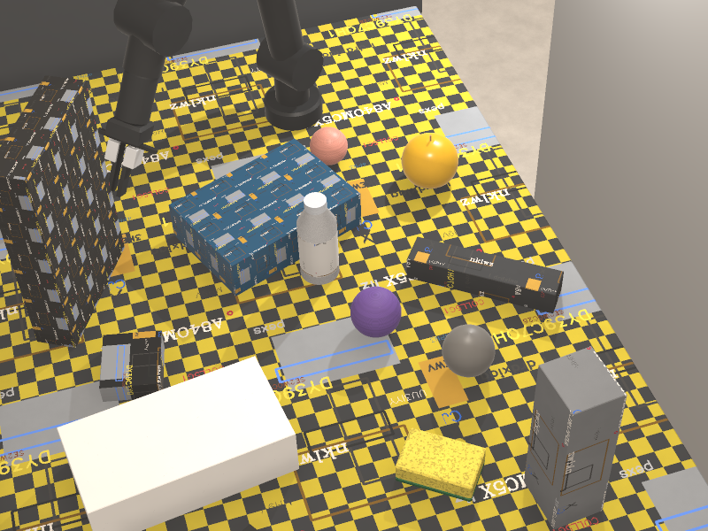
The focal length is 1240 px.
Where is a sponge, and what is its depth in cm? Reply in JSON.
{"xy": [440, 465], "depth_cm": 144.4}
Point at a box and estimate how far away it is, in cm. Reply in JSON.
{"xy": [573, 436], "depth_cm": 128.6}
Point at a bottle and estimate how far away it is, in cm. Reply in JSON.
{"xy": [318, 241], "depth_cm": 162.7}
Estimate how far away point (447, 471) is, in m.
1.44
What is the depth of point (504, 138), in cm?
332.5
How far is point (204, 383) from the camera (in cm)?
148.4
